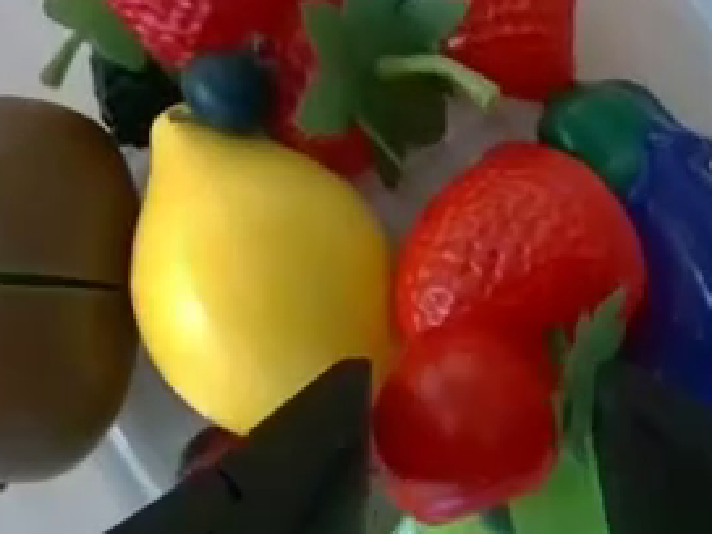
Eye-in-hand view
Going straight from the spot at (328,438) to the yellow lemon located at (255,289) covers 1.8 in.
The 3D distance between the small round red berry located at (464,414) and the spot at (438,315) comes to 0.8 in.
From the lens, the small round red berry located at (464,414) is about 4.0 in away.
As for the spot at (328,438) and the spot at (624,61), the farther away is the spot at (624,61).
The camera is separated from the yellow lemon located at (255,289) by 4.9 in.
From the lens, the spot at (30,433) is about 5.4 in away.
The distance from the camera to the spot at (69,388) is 5.4 in.
